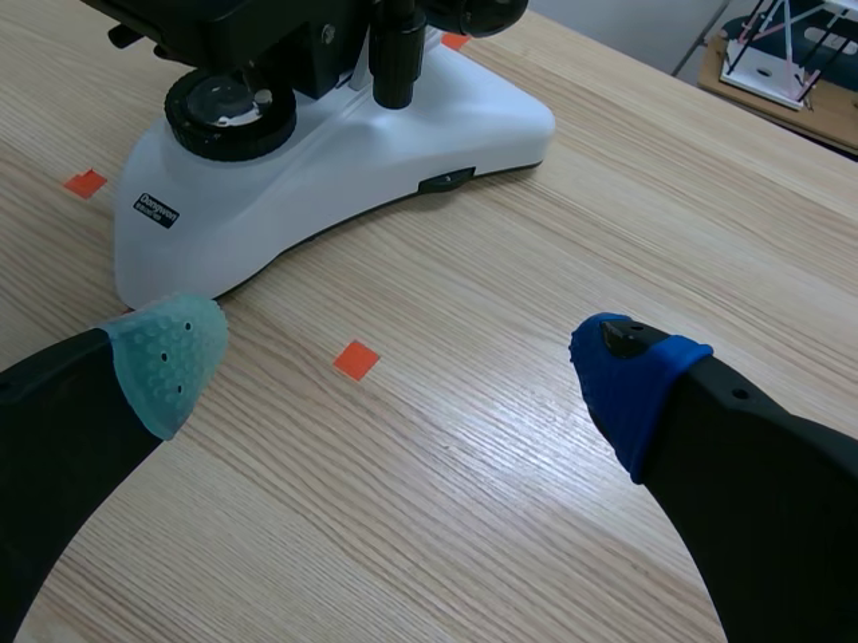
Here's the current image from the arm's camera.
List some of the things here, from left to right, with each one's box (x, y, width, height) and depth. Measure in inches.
orange tape square: [64, 169, 43, 31], 13.2 in
white microscope: [84, 0, 470, 308], 10.8 in
orange tape square: [334, 342, 45, 40], 11.9 in
orange tape square: [441, 33, 30, 18], 17.8 in

